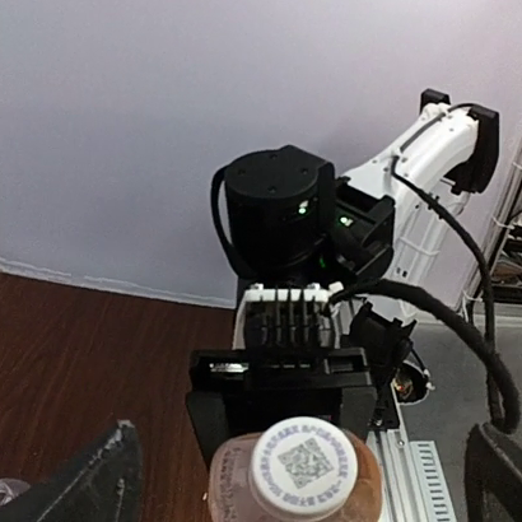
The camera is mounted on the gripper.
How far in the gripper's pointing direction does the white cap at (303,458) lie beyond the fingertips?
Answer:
0.007 meters
